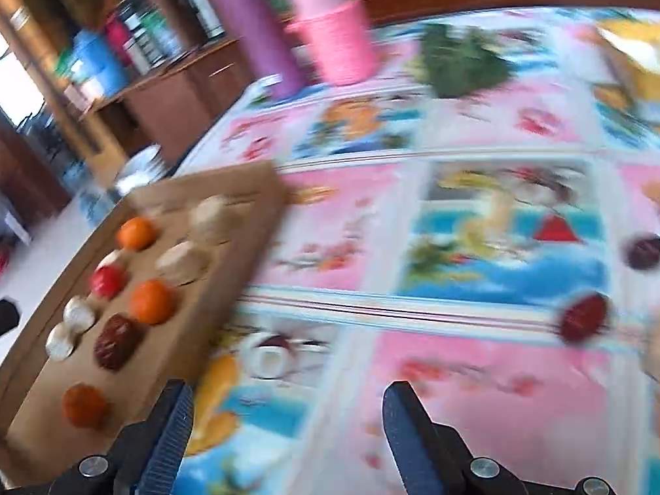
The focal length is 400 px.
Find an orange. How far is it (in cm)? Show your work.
Location: (152, 304)
Endpoints: (136, 287), (168, 319)
Apparent size = √((168 - 136)² + (319 - 287)²) = 45 px
True size ≈ 3.3 cm
Depth = focal length × true size / apparent size = 400 × 3.3 / 45 = 29.3 cm
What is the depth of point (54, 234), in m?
3.01
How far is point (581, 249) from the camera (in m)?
0.18
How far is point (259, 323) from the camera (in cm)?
25.5
